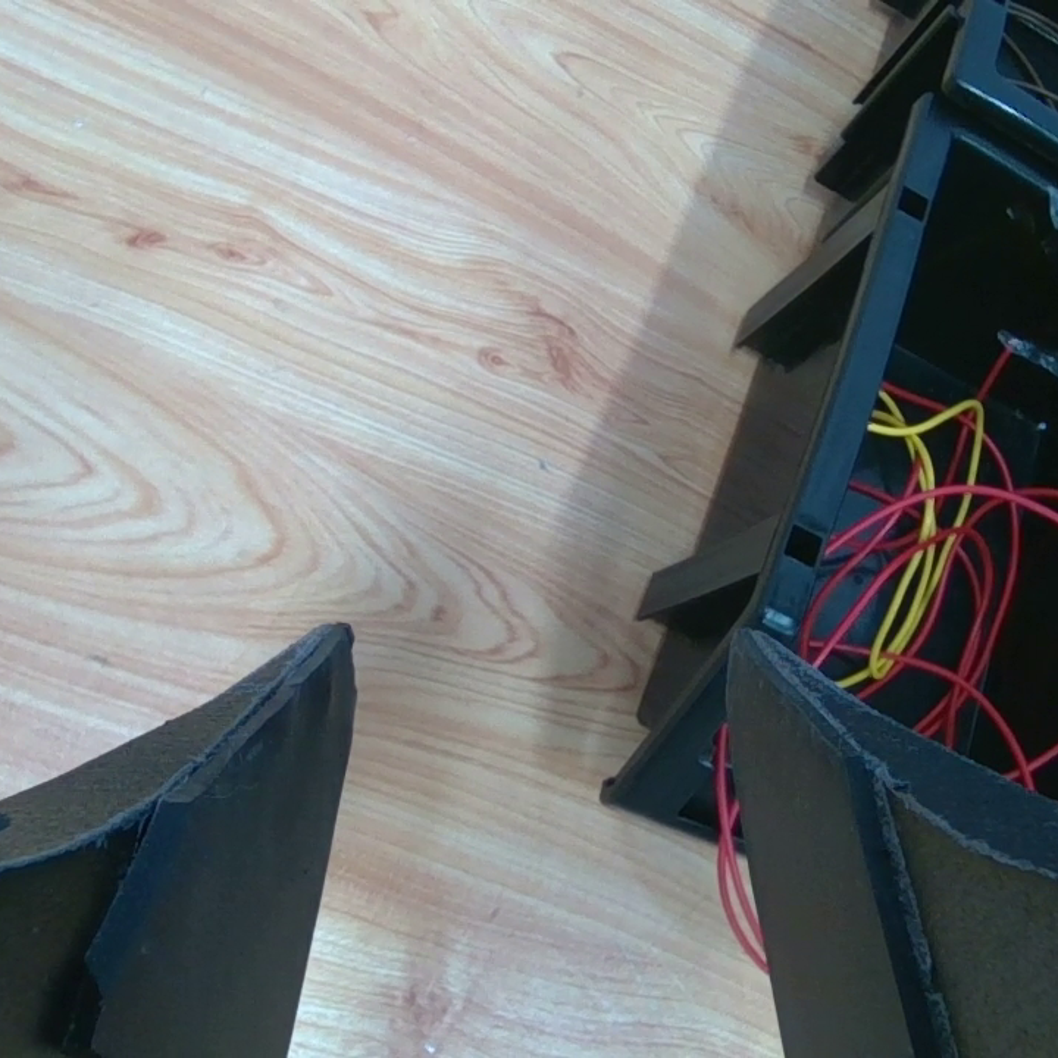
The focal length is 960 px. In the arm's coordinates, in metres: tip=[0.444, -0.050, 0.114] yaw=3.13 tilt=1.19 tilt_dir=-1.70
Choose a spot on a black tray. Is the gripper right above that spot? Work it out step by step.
Black tray: at (860, 288)
Spot straight below the gripper: (432, 722)
Offset right in the picture ≈ 0.078 m
Offset up in the picture ≈ 0.090 m
Picture right, in the arm's axes = (cos(yaw), sin(yaw)) = (cos(3.13), sin(3.13)) = (-1.000, 0.012)
Picture up, in the arm's axes = (-sin(yaw), cos(yaw)) = (-0.012, -1.000)
Move = offset right * picture right + offset up * picture up = 0.078 * (-1.000, 0.012) + 0.090 * (-0.012, -1.000) = (-0.079, -0.089) m
New position = tip + move = (0.444, -0.050) + (-0.079, -0.089) = (0.365, -0.139) m
Distance to move = sqrt((-0.079)^2 + (-0.089)^2) = 0.119 m
Lined up (within 0.02 m)? 0.119 >= 0.02, so no
